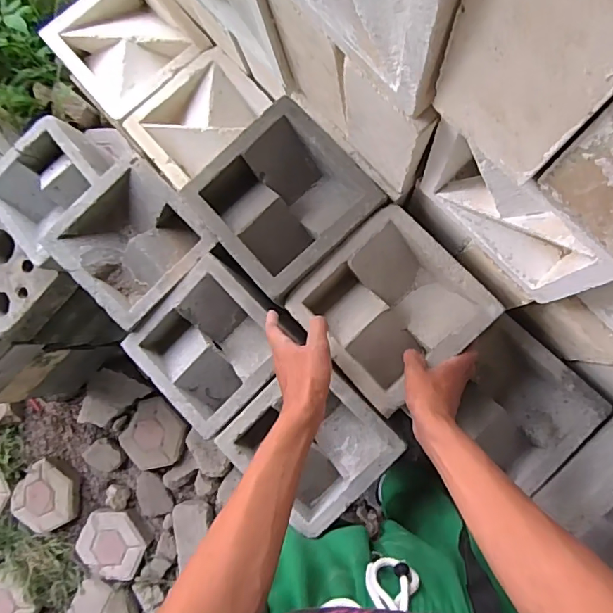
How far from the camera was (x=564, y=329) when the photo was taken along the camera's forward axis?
584 mm

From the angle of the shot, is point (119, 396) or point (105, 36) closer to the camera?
point (105, 36)

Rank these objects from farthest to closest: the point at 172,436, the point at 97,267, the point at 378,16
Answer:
the point at 172,436 > the point at 97,267 > the point at 378,16

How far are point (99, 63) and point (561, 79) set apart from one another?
79.1 cm

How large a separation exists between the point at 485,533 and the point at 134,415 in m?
1.196

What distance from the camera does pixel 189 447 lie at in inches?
53.65

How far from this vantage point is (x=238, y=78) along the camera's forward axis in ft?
2.516

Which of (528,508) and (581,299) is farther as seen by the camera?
(581,299)

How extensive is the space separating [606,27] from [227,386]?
2.129 ft

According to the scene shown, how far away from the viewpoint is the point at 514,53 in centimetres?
27.3

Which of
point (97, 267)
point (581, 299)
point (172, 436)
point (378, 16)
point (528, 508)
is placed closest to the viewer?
point (378, 16)

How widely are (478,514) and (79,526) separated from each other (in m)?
1.378

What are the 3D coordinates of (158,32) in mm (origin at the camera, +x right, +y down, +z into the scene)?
(-238, -441, 775)

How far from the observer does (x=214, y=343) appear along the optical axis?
0.755 metres

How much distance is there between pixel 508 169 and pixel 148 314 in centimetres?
54.6

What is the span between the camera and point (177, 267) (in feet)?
2.362

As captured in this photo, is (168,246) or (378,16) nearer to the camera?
(378,16)

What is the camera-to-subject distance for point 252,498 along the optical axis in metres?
0.432

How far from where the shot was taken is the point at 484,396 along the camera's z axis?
0.684 m

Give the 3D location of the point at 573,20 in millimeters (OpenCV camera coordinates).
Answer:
(127, -136, 224)

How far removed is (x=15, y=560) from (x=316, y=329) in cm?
146.7

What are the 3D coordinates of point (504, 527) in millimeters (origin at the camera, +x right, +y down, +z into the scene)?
(174, 194, 415)

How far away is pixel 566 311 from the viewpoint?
554 millimetres
